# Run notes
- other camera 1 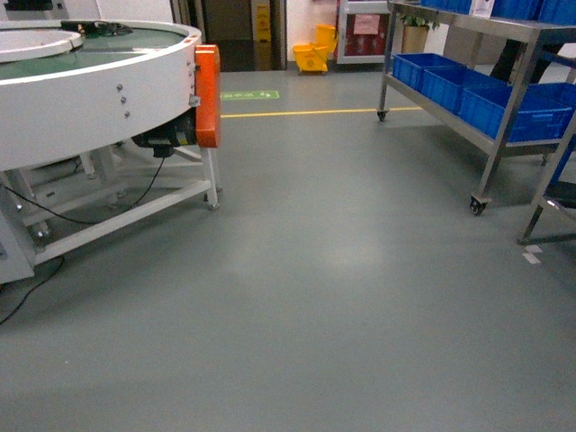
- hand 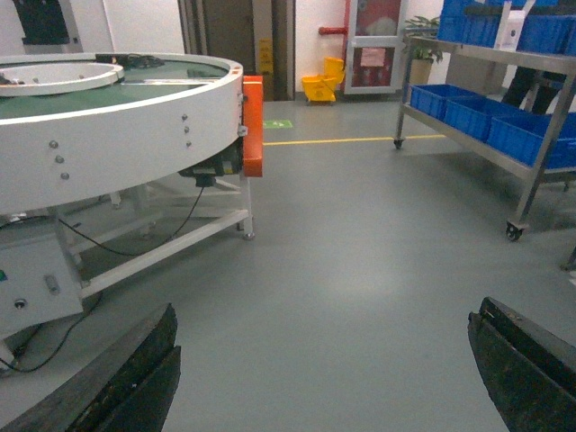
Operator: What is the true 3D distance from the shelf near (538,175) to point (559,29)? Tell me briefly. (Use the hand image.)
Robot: The shelf near (538,175) and point (559,29) are 0.78 m apart.
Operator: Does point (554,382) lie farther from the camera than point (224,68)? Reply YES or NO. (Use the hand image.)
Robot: NO
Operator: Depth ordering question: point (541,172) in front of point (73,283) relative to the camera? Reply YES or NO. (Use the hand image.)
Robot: NO
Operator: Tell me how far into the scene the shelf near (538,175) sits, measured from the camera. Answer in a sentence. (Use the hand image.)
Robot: Judging by eye, the shelf near (538,175) is 1.76 m from the camera.
